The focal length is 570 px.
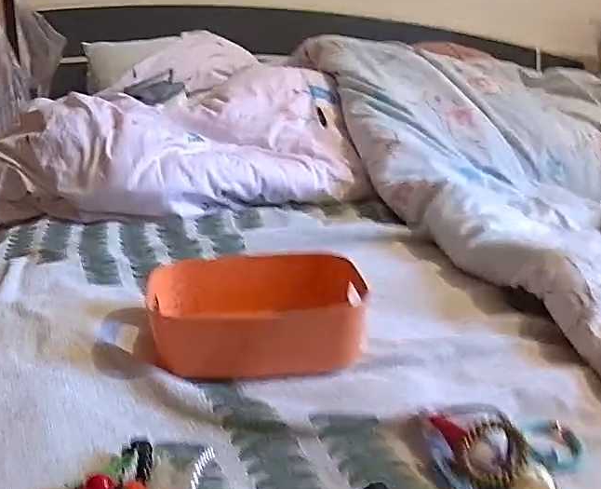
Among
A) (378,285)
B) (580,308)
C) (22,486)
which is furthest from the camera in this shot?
(378,285)

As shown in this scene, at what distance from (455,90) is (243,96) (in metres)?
0.495

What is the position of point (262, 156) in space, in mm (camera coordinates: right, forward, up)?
(-62, 1018, 156)

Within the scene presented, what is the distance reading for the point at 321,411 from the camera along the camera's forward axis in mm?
441

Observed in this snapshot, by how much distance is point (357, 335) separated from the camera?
1.667 ft

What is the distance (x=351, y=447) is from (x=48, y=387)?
0.254m

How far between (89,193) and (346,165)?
1.605ft

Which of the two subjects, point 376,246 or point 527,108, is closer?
point 376,246

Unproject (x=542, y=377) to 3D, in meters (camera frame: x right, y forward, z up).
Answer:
(0.245, 0.521, -0.116)

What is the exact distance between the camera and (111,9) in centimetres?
156.1

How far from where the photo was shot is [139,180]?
88.9cm

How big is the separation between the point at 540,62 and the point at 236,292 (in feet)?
6.182

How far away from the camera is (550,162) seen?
1311 millimetres

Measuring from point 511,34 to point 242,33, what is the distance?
39.79 inches

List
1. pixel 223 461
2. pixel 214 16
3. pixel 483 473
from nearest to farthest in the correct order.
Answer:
pixel 483 473, pixel 223 461, pixel 214 16

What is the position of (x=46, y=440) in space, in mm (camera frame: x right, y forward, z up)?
(-182, 371, -142)

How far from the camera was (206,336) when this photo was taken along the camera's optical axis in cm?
47.0

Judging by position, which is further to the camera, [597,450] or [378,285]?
[378,285]

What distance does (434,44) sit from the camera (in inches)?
69.88

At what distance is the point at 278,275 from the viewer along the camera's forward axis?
0.609m

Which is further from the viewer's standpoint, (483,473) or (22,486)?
(483,473)

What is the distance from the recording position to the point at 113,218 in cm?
91.0

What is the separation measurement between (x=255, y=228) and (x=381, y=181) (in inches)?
10.83
